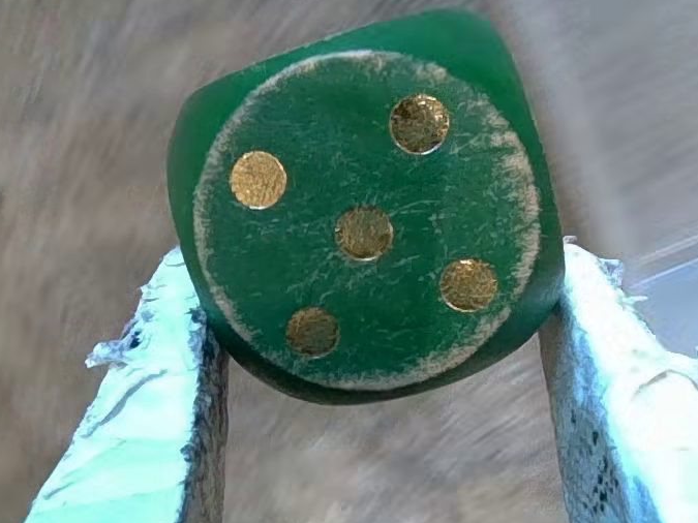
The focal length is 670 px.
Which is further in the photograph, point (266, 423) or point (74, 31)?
point (266, 423)

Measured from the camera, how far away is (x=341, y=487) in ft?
1.02

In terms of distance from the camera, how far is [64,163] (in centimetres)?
26.3

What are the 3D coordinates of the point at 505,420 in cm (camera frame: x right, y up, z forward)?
(6.9, -7.1, 29.6)

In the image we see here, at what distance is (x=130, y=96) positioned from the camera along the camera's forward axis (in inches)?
10.02

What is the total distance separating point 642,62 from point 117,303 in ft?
0.74

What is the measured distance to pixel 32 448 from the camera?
0.31 meters

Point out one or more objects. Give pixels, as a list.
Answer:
- green die [362,206]

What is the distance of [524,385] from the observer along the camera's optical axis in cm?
29.0

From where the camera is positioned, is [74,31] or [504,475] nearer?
[74,31]

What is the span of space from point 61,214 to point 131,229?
0.03 metres

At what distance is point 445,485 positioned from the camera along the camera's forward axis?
308mm

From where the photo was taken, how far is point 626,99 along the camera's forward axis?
0.25 m

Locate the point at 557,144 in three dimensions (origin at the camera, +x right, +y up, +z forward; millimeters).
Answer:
(77, 43, 254)

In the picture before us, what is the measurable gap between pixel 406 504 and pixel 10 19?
0.864 ft

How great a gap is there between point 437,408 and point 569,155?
12.0 centimetres

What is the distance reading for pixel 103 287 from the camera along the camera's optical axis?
0.919 feet
